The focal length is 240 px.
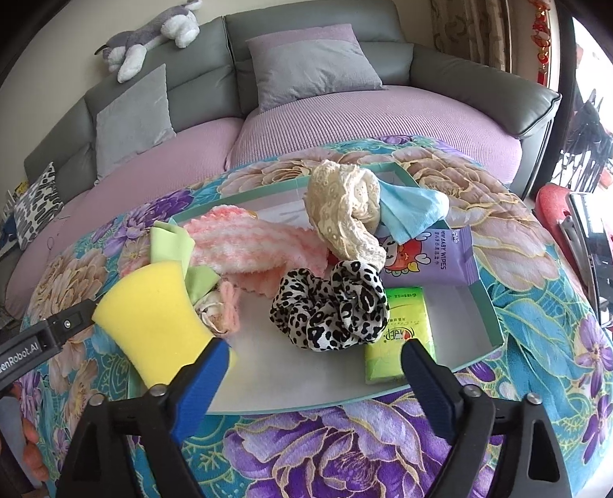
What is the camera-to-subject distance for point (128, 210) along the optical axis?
42.2 cm

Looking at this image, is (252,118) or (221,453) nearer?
(221,453)

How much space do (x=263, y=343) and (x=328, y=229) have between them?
0.345 ft

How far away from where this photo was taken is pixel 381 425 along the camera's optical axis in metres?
0.13

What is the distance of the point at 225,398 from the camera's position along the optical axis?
0.16 metres

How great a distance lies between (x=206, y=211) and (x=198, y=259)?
11.0 cm

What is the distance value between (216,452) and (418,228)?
228 mm

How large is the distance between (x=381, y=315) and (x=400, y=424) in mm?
81

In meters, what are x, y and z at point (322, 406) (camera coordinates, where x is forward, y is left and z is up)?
(0.126, -0.009, -0.095)

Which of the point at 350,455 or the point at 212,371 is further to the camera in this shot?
the point at 350,455

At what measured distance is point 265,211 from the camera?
0.949ft

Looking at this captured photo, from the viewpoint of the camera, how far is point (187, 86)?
2.455ft

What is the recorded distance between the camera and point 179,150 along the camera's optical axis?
1.909ft

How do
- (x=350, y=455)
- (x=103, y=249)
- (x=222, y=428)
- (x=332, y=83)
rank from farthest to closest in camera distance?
(x=332, y=83)
(x=103, y=249)
(x=222, y=428)
(x=350, y=455)

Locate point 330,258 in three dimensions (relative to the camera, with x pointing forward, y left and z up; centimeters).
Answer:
(20.3, -2.0, -0.8)

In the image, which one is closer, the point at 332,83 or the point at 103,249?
the point at 103,249

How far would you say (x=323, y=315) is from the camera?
0.15 metres

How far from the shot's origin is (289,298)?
0.16 metres

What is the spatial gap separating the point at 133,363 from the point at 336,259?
0.18 meters

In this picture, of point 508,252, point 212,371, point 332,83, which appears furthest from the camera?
point 332,83

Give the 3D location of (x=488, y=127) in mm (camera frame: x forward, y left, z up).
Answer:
(462, -485, 347)

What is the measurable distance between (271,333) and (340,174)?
13.1cm

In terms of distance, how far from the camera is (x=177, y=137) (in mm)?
692
